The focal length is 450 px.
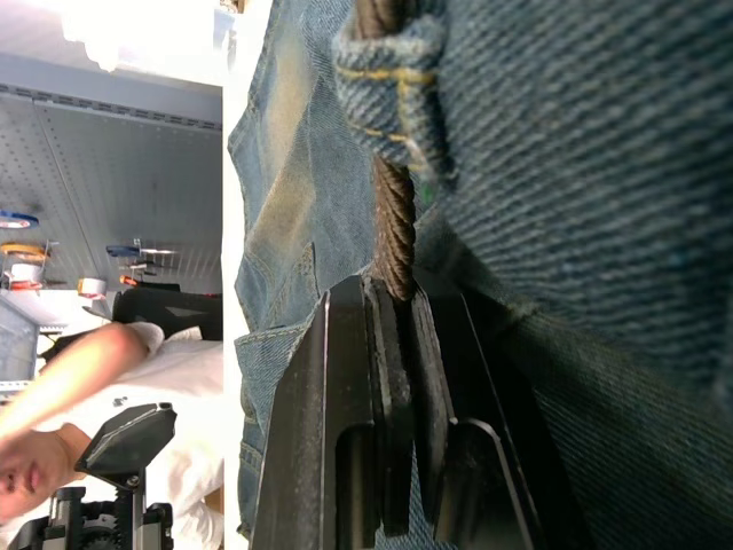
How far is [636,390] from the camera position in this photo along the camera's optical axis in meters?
0.065

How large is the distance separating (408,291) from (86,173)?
916mm

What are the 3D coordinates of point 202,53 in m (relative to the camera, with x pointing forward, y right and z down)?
(0.429, -0.161, -0.207)

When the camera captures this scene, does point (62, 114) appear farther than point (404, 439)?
Yes

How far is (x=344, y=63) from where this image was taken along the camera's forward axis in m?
0.062

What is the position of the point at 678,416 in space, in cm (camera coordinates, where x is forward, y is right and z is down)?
(6.1, 4.3, 2.1)

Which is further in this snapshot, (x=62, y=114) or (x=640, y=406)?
(x=62, y=114)

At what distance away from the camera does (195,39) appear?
1.353 feet

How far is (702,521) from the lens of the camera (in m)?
0.060

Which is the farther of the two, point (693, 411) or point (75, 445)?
point (75, 445)

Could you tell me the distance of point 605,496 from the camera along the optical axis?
0.236 ft

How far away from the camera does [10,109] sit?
660 mm

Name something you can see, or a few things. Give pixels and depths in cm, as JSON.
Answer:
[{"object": "belt", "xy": [392, 235], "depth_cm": 7.2}, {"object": "person", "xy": [69, 391], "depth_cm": 76.9}]

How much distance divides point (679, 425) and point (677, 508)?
1.3 cm

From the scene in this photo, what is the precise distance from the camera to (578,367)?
73 mm

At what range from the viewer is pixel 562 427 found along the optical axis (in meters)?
0.075

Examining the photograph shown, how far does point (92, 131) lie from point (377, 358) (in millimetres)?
822

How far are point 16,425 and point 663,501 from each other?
3.125ft
